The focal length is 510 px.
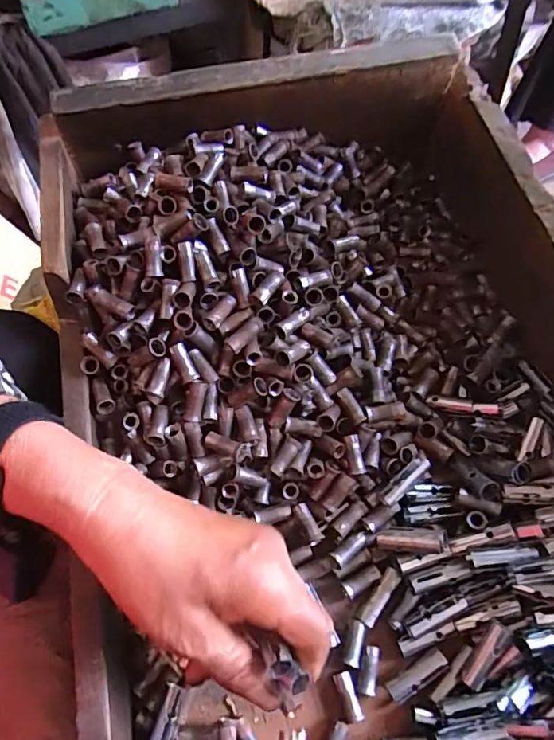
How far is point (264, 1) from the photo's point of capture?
712 millimetres

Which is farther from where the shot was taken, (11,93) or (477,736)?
(11,93)

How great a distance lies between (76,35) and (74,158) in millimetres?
443

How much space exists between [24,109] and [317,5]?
1.428 feet

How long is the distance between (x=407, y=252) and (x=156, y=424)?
0.796 ft

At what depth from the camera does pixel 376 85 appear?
38.5 centimetres

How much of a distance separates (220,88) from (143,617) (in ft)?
1.116

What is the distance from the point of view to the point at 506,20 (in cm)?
94.9

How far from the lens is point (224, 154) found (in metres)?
0.362

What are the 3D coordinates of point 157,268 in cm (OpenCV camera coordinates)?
(-7.4, -6.2, 30.6)

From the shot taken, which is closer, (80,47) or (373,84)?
(373,84)

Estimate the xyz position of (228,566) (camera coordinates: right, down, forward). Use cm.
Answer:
(-2.2, 8.6, 22.2)

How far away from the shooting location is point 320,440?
1.075 feet

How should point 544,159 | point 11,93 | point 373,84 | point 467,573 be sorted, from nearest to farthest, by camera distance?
1. point 467,573
2. point 373,84
3. point 11,93
4. point 544,159

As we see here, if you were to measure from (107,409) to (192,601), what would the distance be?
141 millimetres

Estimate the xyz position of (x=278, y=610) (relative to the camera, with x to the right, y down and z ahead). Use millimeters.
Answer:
(0, 104, 221)

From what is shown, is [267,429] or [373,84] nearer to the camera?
[267,429]

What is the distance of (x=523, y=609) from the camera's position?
0.295 metres

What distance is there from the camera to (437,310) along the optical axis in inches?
15.69

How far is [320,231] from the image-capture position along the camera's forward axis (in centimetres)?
36.2

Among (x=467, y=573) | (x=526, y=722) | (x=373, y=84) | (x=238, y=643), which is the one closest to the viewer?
(x=238, y=643)

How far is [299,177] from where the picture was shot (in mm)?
387

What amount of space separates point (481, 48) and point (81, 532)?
3.778 ft
